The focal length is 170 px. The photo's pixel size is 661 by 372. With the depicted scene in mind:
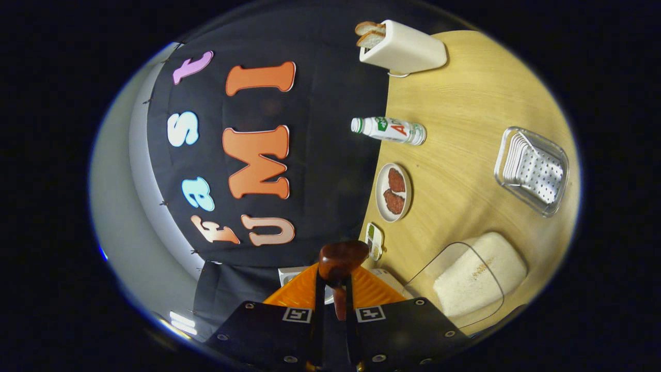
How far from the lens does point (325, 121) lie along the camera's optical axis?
0.61 meters

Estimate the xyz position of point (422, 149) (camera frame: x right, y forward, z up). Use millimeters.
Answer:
(240, 382, 119)

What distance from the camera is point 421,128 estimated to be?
0.35m

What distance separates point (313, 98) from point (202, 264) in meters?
1.32

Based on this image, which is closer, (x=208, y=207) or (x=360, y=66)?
(x=360, y=66)

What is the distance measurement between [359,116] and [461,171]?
48.6 cm

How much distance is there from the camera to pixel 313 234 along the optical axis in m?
0.87

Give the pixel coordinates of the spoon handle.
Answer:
(339, 302)

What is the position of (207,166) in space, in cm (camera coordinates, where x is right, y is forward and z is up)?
(-57.0, 59.7, 12.0)

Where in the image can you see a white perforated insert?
(534, 170)

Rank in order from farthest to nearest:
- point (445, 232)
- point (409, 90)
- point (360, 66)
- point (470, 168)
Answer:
1. point (360, 66)
2. point (409, 90)
3. point (445, 232)
4. point (470, 168)

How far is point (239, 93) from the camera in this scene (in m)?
0.48

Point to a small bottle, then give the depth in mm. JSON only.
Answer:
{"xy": [390, 130], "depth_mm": 337}

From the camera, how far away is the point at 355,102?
22.64 inches

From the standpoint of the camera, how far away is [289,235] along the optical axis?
841 mm

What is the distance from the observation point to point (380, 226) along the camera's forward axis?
650 millimetres

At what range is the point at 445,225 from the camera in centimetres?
30.1

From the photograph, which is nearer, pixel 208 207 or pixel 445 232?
pixel 445 232

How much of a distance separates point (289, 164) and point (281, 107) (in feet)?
0.90

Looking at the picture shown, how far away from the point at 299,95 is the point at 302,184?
1.424 feet

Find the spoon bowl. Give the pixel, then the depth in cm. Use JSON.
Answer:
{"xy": [342, 259], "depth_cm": 9.0}
